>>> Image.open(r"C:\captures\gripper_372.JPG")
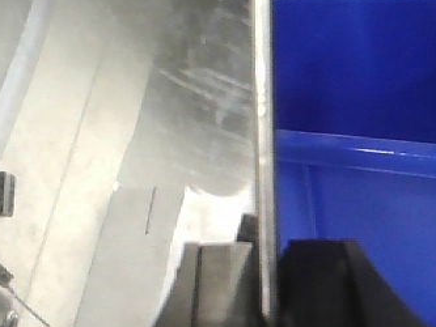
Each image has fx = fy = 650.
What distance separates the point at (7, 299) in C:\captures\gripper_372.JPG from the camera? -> Along the camera's viewing axis, the point at (7, 299) in C:\captures\gripper_372.JPG is 23.1 centimeters out.
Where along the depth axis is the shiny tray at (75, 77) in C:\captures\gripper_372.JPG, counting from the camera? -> The estimated depth of the shiny tray at (75, 77) in C:\captures\gripper_372.JPG from the camera is 21.9 centimeters.
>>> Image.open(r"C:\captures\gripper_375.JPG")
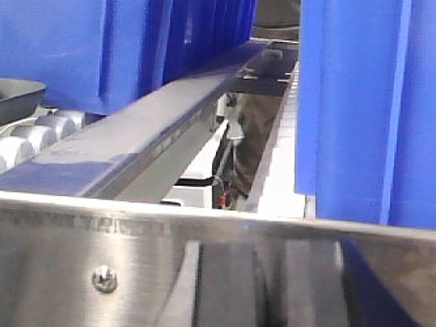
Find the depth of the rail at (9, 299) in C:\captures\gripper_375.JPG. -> From the lens, the rail at (9, 299) in C:\captures\gripper_375.JPG is about 22.4 centimeters away.
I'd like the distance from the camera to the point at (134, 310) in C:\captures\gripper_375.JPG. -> The camera is separated from the point at (134, 310) in C:\captures\gripper_375.JPG by 22.5 centimeters.
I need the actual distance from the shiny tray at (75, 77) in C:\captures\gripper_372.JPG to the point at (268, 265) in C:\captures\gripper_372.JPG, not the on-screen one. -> The estimated distance from the point at (268, 265) in C:\captures\gripper_372.JPG to the shiny tray at (75, 77) in C:\captures\gripper_372.JPG is 13.2 centimeters.
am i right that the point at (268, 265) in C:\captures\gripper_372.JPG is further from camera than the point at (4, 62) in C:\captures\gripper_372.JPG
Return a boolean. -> false
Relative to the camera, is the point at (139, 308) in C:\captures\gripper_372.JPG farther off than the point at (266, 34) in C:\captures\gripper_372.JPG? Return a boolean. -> true
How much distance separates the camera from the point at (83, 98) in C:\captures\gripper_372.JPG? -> The point at (83, 98) in C:\captures\gripper_372.JPG lies at roughly 21.5 centimeters from the camera.
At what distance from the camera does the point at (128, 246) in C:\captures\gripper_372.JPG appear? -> The depth of the point at (128, 246) in C:\captures\gripper_372.JPG is 19.3 centimeters.
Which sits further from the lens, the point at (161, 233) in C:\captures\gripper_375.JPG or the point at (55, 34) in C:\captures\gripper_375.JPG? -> Of the point at (55, 34) in C:\captures\gripper_375.JPG and the point at (161, 233) in C:\captures\gripper_375.JPG, the one sitting further away is the point at (55, 34) in C:\captures\gripper_375.JPG.
